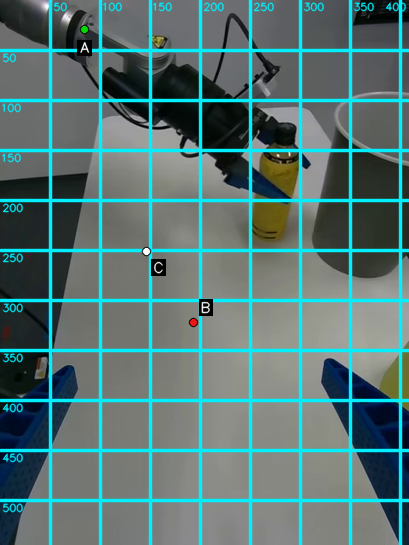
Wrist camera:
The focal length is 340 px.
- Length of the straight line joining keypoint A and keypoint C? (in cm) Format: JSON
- {"estimate_cm": 30.1}
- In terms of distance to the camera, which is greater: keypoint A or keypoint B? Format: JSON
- {"estimate": "keypoint B"}
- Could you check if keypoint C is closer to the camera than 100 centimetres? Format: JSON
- {"estimate": true}
